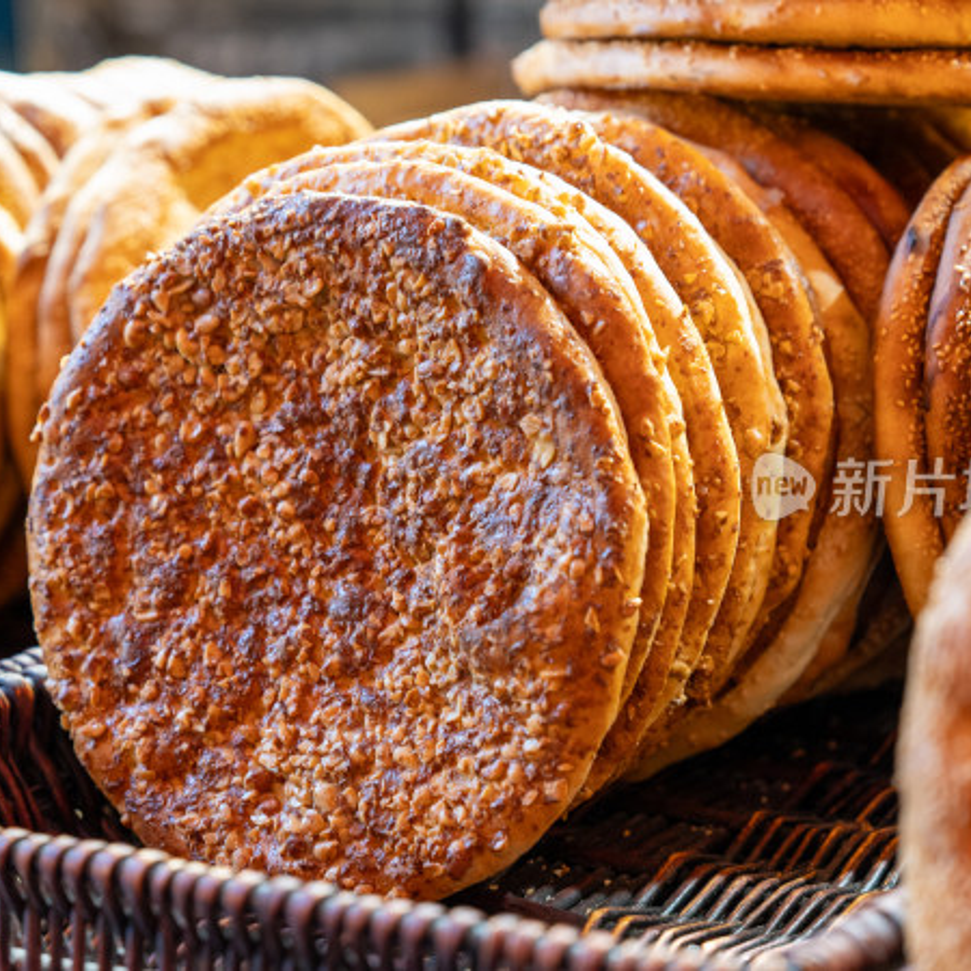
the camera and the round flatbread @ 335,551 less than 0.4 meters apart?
no

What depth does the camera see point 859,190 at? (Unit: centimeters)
97.0 centimeters

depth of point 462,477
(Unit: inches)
33.4 inches

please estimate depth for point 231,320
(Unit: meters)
0.889 meters

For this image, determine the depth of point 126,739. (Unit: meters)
0.904 meters

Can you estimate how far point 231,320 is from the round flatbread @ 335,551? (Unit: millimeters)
94 millimeters

